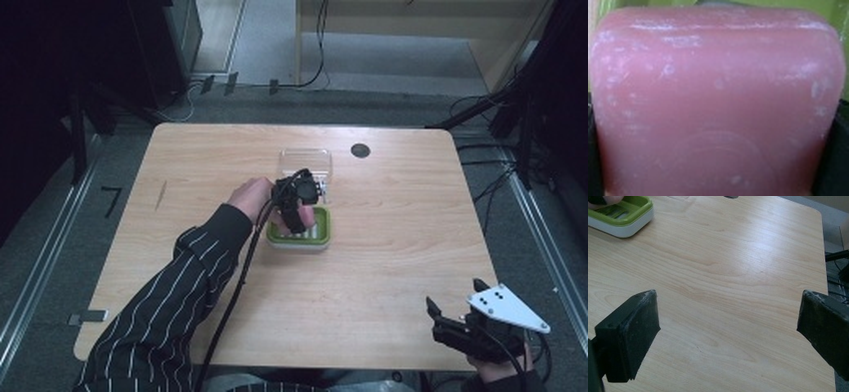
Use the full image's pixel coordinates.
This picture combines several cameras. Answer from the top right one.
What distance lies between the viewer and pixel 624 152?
81 mm

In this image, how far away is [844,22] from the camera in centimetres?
12.9

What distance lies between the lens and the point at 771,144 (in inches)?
3.28

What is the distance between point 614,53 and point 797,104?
4.0 centimetres

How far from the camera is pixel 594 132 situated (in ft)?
0.27

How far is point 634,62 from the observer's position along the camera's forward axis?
2.91 inches

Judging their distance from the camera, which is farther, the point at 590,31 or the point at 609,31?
the point at 590,31

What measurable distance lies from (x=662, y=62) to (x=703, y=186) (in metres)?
0.03

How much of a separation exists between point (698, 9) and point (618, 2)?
0.03 meters

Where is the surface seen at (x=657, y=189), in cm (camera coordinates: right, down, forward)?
(-1.4, 2.1, 8.4)

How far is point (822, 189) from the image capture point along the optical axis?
9.3cm

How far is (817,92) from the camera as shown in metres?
0.08

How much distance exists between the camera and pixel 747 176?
85 millimetres

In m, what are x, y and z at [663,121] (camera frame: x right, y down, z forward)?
(-0.012, 0.005, 0.078)

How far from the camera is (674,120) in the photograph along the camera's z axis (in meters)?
0.08

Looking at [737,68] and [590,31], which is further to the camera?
[590,31]

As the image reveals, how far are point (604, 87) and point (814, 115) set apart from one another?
0.04 m

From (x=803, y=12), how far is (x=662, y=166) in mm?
46

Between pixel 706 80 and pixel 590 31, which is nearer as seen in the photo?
pixel 706 80

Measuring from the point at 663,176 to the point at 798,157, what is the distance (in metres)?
0.03

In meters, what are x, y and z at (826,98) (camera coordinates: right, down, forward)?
(0.022, 0.000, 0.082)
